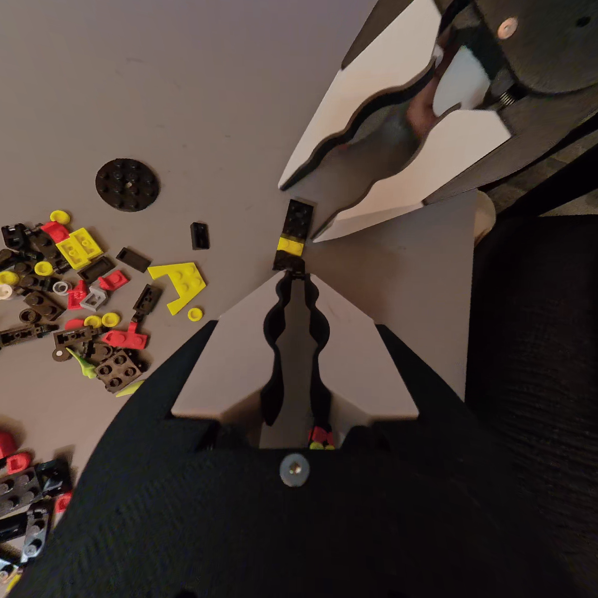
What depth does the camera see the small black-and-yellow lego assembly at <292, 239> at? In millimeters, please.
About 166 millimeters

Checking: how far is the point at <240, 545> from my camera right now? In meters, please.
About 0.041 meters

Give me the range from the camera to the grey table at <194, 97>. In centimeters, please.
About 16.7 centimeters

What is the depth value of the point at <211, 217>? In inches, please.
About 6.3 inches

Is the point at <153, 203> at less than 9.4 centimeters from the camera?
No

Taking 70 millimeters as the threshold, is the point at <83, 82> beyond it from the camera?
Yes

